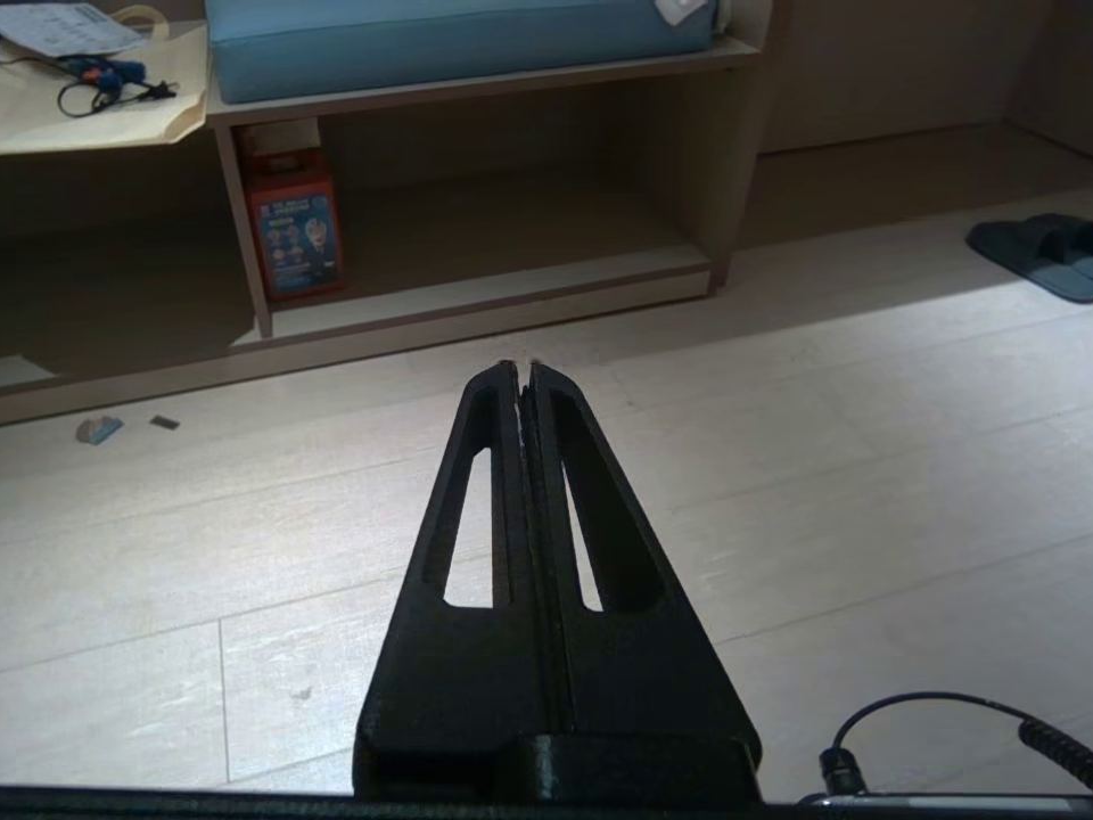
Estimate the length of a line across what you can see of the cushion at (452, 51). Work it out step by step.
True size ≈ 68.7 cm
Opposite edges: (212, 51), (699, 51)
Apparent size = 699 - 212 = 487 px
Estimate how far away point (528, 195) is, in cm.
151.4
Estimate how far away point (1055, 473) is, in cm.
102.5
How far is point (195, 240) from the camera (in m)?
1.388
